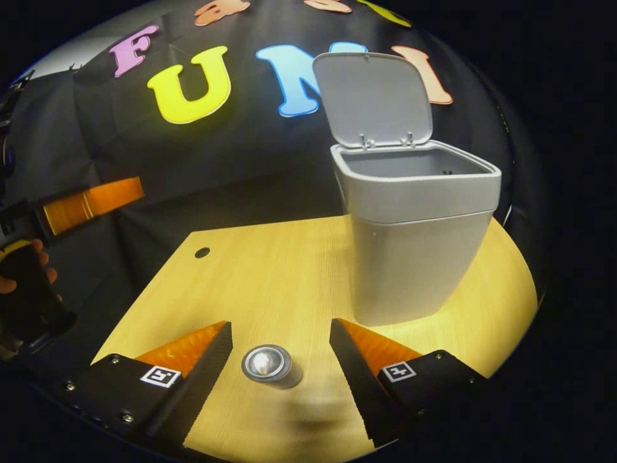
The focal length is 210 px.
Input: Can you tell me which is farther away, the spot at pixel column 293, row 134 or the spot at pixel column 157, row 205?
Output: the spot at pixel column 157, row 205
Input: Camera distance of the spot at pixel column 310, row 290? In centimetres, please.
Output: 38.4 centimetres
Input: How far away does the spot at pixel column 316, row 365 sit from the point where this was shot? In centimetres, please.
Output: 24.9 centimetres
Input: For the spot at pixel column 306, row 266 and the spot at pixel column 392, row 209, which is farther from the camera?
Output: the spot at pixel column 306, row 266
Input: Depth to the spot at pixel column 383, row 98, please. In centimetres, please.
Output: 21.5 centimetres
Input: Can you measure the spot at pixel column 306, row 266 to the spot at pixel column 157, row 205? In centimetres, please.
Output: 58.6 centimetres
